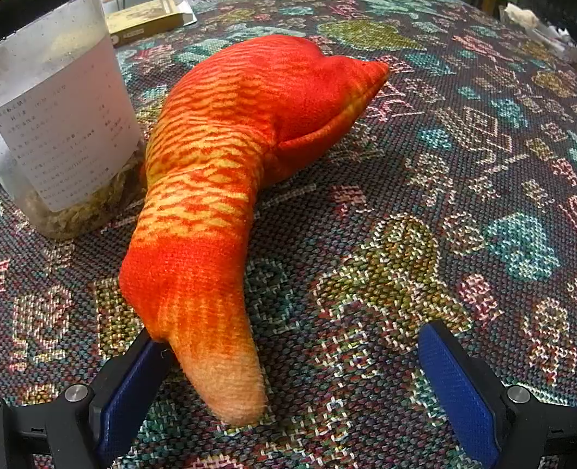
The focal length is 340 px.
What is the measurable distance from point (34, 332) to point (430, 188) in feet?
0.656

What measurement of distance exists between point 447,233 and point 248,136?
0.095 m

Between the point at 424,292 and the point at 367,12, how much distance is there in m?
0.380

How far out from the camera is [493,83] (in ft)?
0.773

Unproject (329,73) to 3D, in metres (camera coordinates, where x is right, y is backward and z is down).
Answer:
(0.017, -0.127, -0.066)

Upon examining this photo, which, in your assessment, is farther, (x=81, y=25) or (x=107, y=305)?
(x=107, y=305)

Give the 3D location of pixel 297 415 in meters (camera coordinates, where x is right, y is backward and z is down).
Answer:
(0.003, -0.097, 0.058)

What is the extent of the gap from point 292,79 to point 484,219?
11.1 centimetres

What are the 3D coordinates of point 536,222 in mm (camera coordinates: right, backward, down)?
(131, -144, -6)

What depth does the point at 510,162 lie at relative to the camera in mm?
172

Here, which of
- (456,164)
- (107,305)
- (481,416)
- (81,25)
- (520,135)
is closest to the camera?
(481,416)

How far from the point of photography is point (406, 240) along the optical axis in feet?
0.447

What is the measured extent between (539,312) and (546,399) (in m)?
0.039

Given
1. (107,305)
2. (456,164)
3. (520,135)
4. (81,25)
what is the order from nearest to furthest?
(81,25)
(107,305)
(456,164)
(520,135)

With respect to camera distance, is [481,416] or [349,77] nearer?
[481,416]

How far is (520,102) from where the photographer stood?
0.715 ft

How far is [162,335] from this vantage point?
8.6 cm

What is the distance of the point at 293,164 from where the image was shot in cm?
12.4

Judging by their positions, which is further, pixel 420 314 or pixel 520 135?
pixel 520 135

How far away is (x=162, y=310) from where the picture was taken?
8.4 cm

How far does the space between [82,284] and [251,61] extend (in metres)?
0.120

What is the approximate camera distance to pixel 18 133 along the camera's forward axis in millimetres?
94

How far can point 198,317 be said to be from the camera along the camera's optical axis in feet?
0.267
